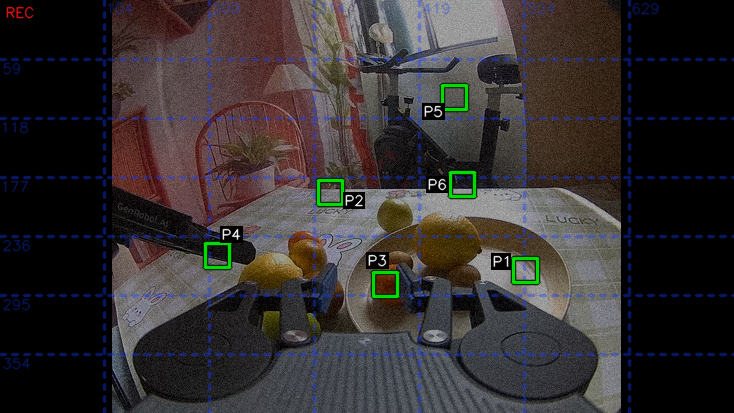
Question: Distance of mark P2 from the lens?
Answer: ~54.8 cm

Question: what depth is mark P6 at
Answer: ~98.8 cm

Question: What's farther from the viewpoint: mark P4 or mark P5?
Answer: mark P5

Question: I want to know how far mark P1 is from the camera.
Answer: ~18.0 cm

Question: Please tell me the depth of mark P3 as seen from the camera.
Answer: ~18.4 cm

